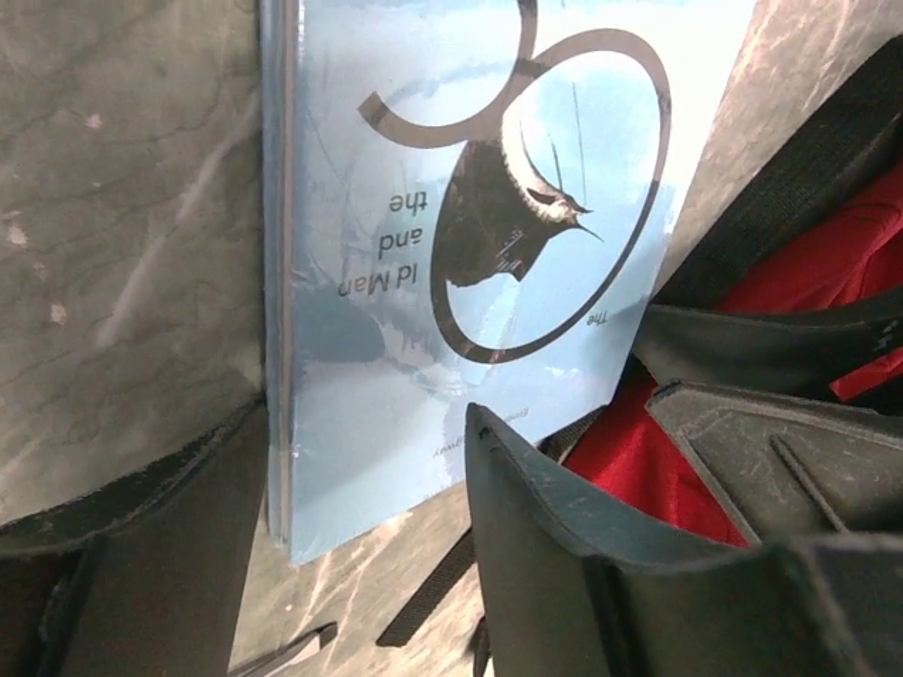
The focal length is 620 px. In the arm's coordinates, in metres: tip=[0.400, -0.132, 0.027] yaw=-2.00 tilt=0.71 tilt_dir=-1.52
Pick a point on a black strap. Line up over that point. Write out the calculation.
Black strap: at (841, 148)
Going straight down, the gripper lands at: (352, 404)
Error right in the image ≈ 0.251 m
Error up in the image ≈ 0.026 m
Image right, in the arm's axes = (cos(yaw), sin(yaw)) = (cos(-2.00), sin(-2.00)) = (-0.416, -0.909)
Image up, in the arm's axes = (-sin(yaw), cos(yaw)) = (0.909, -0.416)
Move = error right × image right + error up × image up = 0.251 × (-0.416, -0.909) + 0.026 × (0.909, -0.416) = (-0.081, -0.239) m
Goal = tip + move = (0.400, -0.132) + (-0.081, -0.239) = (0.319, -0.371) m
Distance to move = √((-0.081)² + (-0.239)²) = 0.252 m
Already lined up (within 0.02 m)? 0.252 ≥ 0.02, so no
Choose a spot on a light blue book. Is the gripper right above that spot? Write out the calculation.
Light blue book: at (486, 128)
Going straight down, the gripper lands at: (352, 404)
Error right in the image ≈ 0.037 m
Error up in the image ≈ 0.062 m
Image right, in the arm's axes = (cos(yaw), sin(yaw)) = (cos(-2.00), sin(-2.00)) = (-0.416, -0.909)
Image up, in the arm's axes = (-sin(yaw), cos(yaw)) = (0.909, -0.416)
Move = error right × image right + error up × image up = 0.037 × (-0.416, -0.909) + 0.062 × (0.909, -0.416) = (0.041, -0.059) m
Goal = tip + move = (0.400, -0.132) + (0.041, -0.059) = (0.441, -0.191) m
Distance to move = √(0.041² + (-0.059)²) = 0.072 m
Lined up (within 0.02 m)? 0.072 ≥ 0.02, so no
